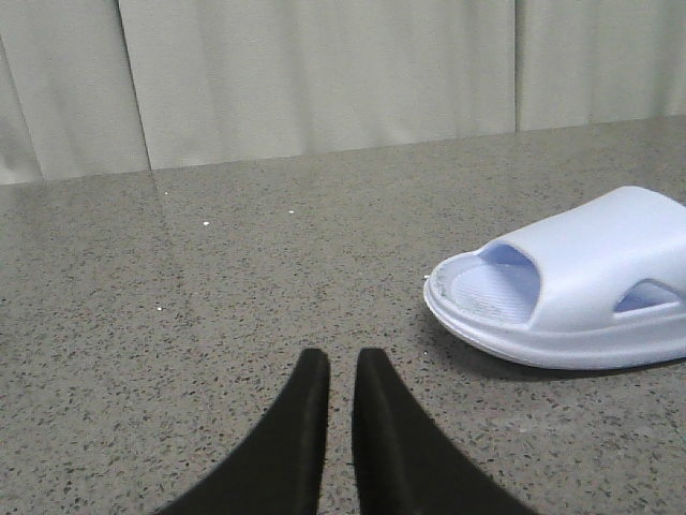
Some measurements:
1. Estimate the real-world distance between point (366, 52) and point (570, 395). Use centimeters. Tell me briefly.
That's roughly 46.1 cm.
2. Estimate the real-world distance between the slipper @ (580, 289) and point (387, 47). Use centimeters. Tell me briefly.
That's roughly 43.1 cm.
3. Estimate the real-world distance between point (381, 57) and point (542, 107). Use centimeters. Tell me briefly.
That's roughly 20.5 cm.
